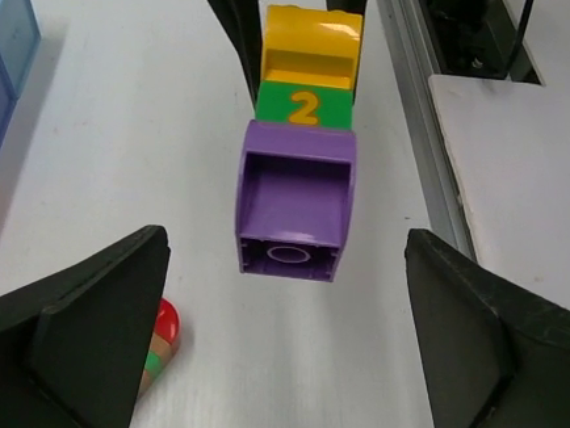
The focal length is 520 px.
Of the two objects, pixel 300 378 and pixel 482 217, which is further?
pixel 482 217

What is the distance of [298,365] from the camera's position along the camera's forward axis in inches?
13.70

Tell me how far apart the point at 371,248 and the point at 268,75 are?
0.248m

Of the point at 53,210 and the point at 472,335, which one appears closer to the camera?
the point at 472,335

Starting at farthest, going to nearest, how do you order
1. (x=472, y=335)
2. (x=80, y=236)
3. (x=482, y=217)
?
(x=482, y=217)
(x=80, y=236)
(x=472, y=335)

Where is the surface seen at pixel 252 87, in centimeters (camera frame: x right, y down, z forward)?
(-1.3, -5.0, 20.0)

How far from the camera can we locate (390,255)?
399 millimetres

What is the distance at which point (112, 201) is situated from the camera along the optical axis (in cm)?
38.5

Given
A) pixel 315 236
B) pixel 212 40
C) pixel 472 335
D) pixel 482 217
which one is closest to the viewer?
pixel 472 335

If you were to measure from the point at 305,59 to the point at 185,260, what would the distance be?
0.231 metres

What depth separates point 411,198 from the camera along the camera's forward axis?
16.88 inches

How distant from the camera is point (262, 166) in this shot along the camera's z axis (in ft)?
0.490

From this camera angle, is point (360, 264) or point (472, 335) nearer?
point (472, 335)

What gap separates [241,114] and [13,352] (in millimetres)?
382

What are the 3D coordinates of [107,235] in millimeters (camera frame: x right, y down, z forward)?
(-126, 15, 371)

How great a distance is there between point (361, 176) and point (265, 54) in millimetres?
270

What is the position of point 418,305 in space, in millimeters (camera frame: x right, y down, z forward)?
(35, 24, 134)

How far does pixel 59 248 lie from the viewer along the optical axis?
0.361 m

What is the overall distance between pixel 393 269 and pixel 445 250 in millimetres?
276

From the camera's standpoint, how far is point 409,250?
0.475 ft

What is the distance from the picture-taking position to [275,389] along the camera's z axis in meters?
0.339

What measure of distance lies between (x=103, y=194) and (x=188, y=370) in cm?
14.4

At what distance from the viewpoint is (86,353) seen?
0.101m
